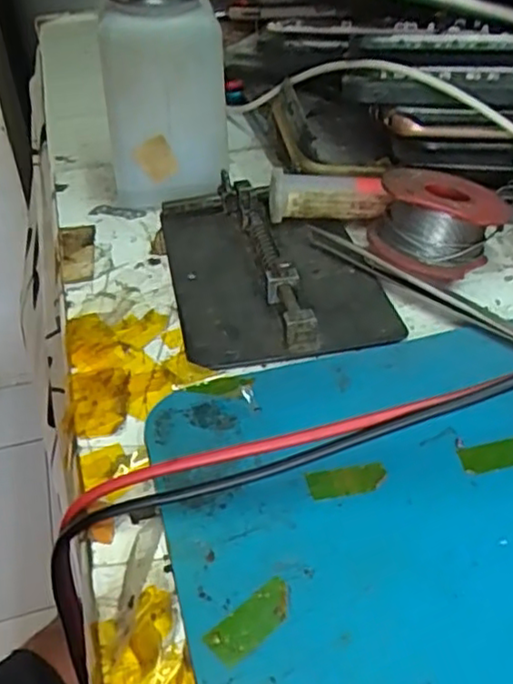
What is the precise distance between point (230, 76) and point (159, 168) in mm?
149

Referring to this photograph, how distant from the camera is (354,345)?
0.235 m

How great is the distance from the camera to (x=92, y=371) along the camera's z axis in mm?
229

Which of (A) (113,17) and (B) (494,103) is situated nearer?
(A) (113,17)

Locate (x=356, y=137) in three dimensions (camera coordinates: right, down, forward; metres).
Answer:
(0.052, -0.106, 0.347)

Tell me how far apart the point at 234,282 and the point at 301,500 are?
11.0cm

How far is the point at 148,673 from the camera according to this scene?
146 millimetres

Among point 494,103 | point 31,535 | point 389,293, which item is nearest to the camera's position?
point 389,293

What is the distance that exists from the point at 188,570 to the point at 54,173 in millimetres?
258

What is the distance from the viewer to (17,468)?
147.8 centimetres

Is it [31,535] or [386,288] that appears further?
[31,535]

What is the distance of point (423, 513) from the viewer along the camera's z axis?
17.9 cm

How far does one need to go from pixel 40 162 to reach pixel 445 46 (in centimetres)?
33.1

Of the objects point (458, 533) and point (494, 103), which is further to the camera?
point (494, 103)

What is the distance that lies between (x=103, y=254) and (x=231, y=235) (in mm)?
56

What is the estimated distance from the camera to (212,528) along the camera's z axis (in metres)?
0.175

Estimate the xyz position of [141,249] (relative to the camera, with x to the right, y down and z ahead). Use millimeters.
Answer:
(-50, -40, 292)

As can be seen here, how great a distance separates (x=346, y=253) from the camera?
0.907 feet

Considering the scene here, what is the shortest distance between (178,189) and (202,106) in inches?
1.54

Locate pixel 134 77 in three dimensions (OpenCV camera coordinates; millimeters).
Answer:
(-51, -111, 282)

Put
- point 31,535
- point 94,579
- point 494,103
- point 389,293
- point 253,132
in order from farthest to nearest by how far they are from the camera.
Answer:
1. point 31,535
2. point 253,132
3. point 494,103
4. point 389,293
5. point 94,579

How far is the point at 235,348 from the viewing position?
234mm

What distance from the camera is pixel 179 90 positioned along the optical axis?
0.283 metres
